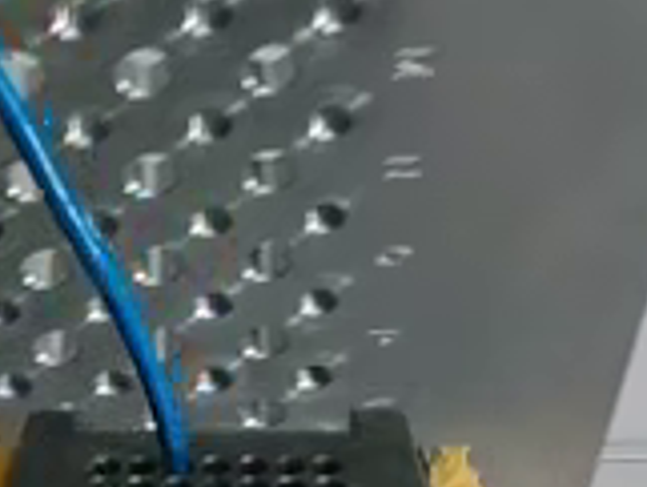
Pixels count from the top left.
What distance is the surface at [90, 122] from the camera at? 7.7 inches
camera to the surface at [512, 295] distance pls 9.1 inches
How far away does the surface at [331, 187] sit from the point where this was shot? 8.2 inches
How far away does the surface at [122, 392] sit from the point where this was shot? 9.3 inches
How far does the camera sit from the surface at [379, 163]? 8.1 inches
